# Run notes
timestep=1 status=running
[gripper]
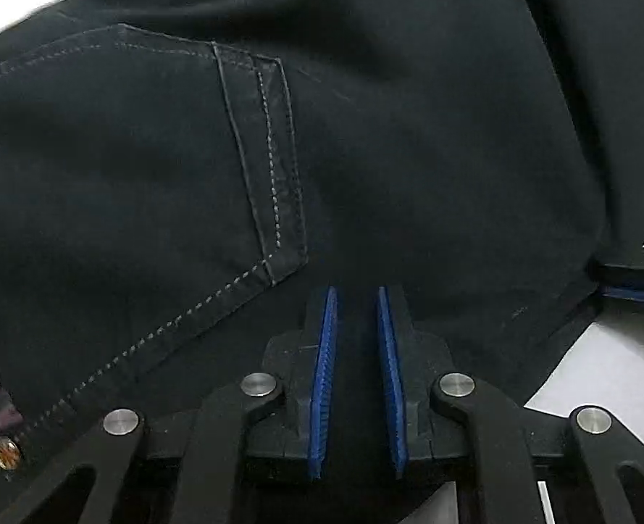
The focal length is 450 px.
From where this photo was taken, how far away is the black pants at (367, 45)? 13.8 cm
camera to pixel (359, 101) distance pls 13.7 cm
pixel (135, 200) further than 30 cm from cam No
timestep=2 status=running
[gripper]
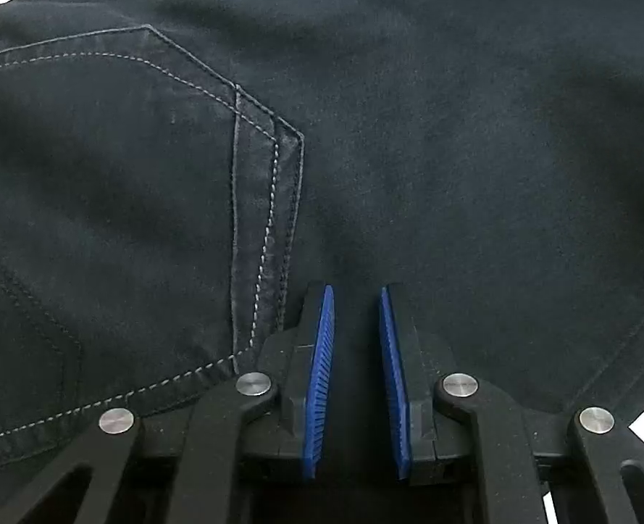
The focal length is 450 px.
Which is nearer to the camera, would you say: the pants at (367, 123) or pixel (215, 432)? Pixel (215, 432)
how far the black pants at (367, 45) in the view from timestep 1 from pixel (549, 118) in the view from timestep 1 7.1 cm
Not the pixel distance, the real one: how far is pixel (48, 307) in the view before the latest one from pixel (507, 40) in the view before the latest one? 18.3 cm
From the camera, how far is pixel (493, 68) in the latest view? 13.7 cm
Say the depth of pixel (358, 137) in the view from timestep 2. 13.3 cm
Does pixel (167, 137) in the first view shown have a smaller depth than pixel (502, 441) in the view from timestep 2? No
